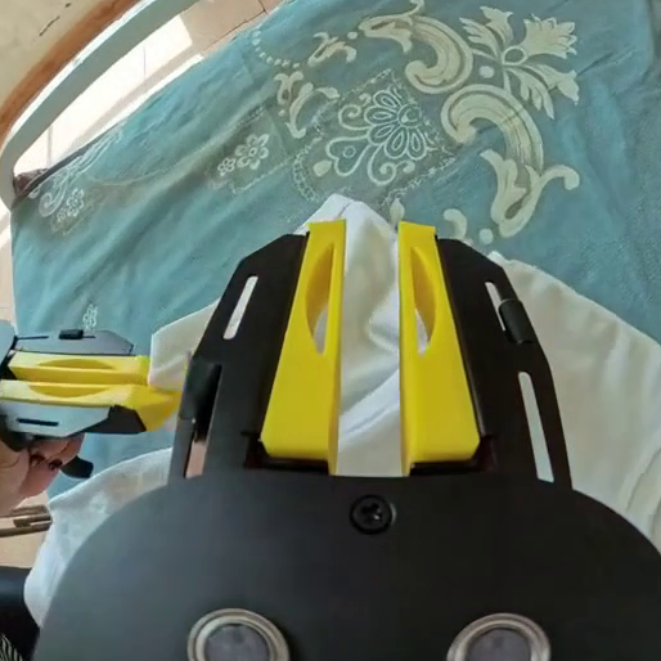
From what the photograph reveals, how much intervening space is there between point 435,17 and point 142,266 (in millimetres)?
362

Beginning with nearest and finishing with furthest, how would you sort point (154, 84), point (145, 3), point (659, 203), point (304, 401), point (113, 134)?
point (304, 401), point (659, 203), point (145, 3), point (113, 134), point (154, 84)

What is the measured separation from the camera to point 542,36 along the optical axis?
199 mm

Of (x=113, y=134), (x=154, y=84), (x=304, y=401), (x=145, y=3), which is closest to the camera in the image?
(x=304, y=401)

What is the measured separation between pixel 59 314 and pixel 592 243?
0.510 m

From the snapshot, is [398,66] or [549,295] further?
[398,66]

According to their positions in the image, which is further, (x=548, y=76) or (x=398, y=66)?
(x=398, y=66)

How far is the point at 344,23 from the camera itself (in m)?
0.260

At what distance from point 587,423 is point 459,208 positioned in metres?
0.168

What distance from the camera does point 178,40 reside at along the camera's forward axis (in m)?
1.153

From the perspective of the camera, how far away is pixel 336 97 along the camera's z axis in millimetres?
262

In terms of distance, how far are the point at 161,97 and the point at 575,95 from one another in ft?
1.400

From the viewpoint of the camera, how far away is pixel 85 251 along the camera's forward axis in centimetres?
34.8

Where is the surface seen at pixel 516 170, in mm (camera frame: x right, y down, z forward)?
(131, -108, 214)

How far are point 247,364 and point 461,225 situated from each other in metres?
0.199

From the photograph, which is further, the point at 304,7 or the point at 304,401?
the point at 304,7

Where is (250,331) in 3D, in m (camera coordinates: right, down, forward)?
(-0.019, 0.000, 0.085)

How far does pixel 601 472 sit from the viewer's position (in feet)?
0.601

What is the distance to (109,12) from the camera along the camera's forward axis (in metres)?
1.376

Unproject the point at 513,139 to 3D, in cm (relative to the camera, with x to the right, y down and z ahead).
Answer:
(13.3, -13.4, 21.4)

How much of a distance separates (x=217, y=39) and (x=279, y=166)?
1.342m

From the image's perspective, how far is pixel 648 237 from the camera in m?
0.177

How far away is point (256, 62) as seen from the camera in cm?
28.9
